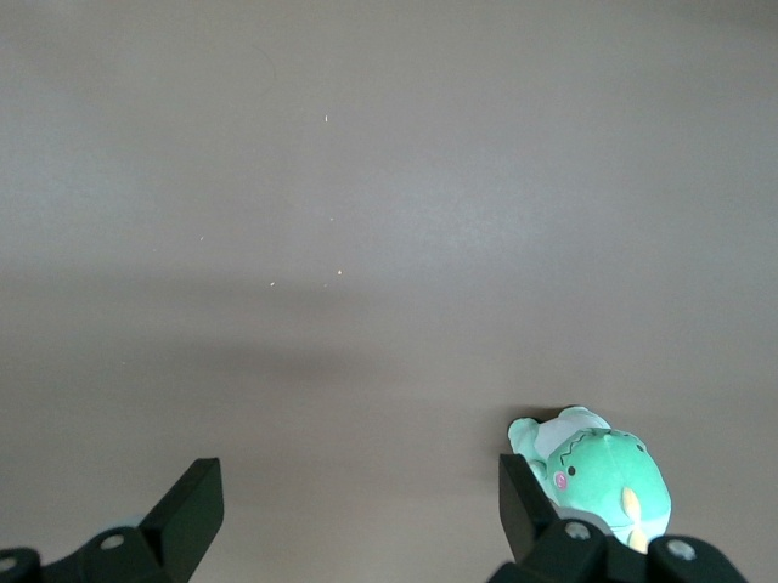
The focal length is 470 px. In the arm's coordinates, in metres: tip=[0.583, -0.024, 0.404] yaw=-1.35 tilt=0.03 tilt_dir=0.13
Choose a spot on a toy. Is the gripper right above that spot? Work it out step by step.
Toy: at (596, 468)
Going straight down, the gripper lands at: (378, 315)
Error right in the picture: about 0.193 m
Error up in the picture: about -0.117 m
Picture right, in the arm's axes = (cos(yaw), sin(yaw)) = (cos(-1.35), sin(-1.35)) = (0.219, -0.976)
Picture up, in the arm's axes = (-sin(yaw), cos(yaw)) = (0.976, 0.219)
Move = error right * picture right + error up * picture up = 0.193 * (0.219, -0.976) + (-0.117) * (0.976, 0.219) = (-0.072, -0.214) m
Target = tip + move = (0.583, -0.024) + (-0.072, -0.214) = (0.511, -0.238) m
Distance to move = sqrt((-0.072)^2 + (-0.214)^2) = 0.226 m
Lined up (within 0.02 m)? 0.226 >= 0.02, so no
